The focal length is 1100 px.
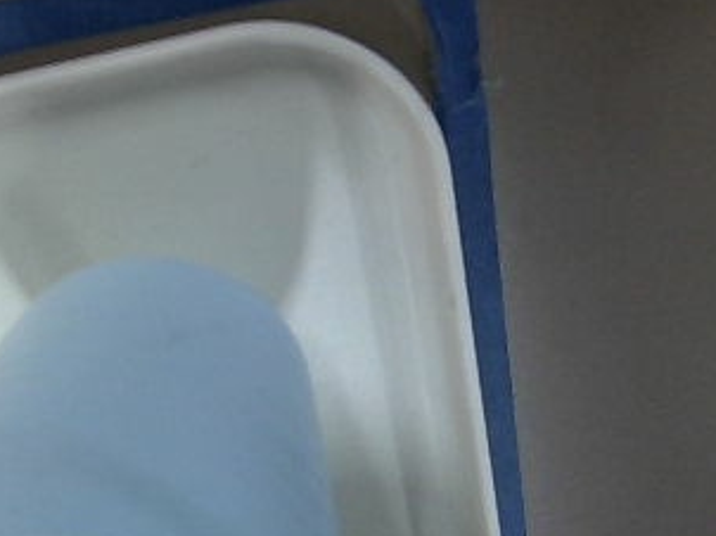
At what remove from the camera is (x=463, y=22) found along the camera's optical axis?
206 millimetres

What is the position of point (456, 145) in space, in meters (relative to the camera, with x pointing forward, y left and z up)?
(0.218, -0.019, 0.024)

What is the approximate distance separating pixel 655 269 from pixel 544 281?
0.023m

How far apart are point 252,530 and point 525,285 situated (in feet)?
0.357

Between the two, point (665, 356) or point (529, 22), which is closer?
point (529, 22)

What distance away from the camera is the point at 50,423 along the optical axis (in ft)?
0.485

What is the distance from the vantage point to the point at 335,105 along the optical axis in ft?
0.677

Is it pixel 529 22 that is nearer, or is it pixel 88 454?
pixel 88 454

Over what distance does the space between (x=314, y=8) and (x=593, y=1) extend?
5.2 centimetres

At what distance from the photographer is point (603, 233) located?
9.09 inches

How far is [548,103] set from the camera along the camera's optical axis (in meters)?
0.216

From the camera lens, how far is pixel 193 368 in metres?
0.170

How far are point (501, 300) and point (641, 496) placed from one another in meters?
0.067

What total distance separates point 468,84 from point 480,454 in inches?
3.16

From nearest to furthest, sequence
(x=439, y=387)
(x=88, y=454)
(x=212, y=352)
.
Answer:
1. (x=88, y=454)
2. (x=212, y=352)
3. (x=439, y=387)

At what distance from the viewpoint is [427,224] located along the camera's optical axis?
21.6 cm

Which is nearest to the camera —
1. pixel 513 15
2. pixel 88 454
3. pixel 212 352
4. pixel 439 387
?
pixel 88 454

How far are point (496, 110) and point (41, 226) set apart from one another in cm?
9.1

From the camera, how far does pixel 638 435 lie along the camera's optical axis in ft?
0.843

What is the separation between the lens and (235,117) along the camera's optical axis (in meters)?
0.206

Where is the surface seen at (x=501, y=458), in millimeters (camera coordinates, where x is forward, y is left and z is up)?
(256, -33, -44)

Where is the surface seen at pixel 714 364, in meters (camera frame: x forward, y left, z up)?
(0.250, -0.078, -0.021)

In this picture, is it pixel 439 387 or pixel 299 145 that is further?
pixel 439 387
